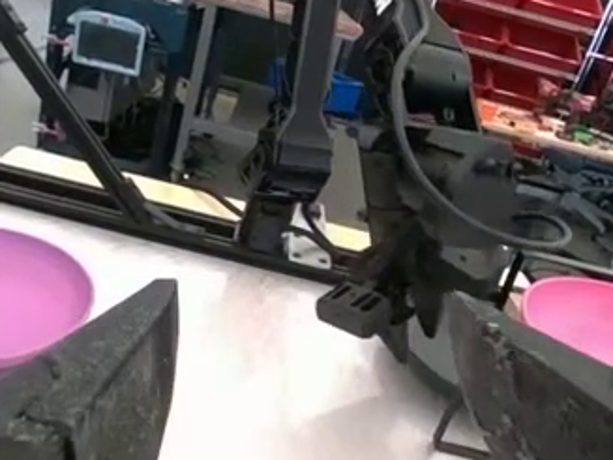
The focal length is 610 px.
(1) Approach-axis distance from fingertips to the magenta plate at (608, 318), please. Measure in cm. A rough figure will do. Answer in JSON.
Solution: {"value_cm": 26}
(2) How far above or below the gripper's pointing line is the magenta plate at (608, 318) in the wrist camera image in cm? A rough figure will do. Answer in JSON. Count up as positive.
Solution: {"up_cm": -16}
(3) Measure the sideways offset of the magenta plate at (608, 318) from the jaws. Measure in cm. A rough figure will do. Answer in JSON. Use signs: + is left.
Solution: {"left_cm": -23}
